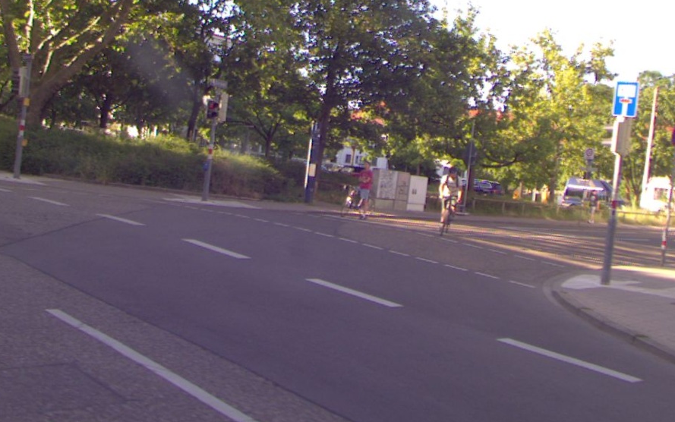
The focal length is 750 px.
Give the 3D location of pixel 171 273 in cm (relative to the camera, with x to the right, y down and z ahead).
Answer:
(-196, 71, 888)

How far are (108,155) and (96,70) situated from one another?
1619 cm

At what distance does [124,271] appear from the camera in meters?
8.63

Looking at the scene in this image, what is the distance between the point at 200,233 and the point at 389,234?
5969 millimetres

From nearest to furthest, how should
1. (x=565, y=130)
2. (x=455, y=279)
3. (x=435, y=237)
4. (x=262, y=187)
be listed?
(x=455, y=279)
(x=435, y=237)
(x=262, y=187)
(x=565, y=130)

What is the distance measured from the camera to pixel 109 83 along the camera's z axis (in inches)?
1587

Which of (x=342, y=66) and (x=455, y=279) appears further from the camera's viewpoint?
(x=342, y=66)

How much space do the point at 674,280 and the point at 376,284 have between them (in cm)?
844

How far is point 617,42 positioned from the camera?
4316 centimetres

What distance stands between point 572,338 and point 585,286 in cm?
534

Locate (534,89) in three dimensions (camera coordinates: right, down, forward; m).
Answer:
(10.08, -6.03, 38.16)

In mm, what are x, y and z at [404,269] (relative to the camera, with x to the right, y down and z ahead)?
(1113, 926, 12582)

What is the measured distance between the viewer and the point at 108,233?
11.5m

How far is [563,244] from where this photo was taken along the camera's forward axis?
75.5 feet

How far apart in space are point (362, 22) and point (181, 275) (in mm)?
23206

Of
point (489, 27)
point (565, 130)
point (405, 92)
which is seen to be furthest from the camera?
point (565, 130)

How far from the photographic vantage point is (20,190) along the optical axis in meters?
18.1

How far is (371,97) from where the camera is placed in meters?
32.6

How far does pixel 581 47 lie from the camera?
147 ft

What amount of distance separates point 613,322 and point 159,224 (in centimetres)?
793

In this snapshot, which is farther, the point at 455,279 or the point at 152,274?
the point at 455,279

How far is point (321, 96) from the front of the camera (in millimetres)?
33085

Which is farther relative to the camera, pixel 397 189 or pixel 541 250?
pixel 397 189
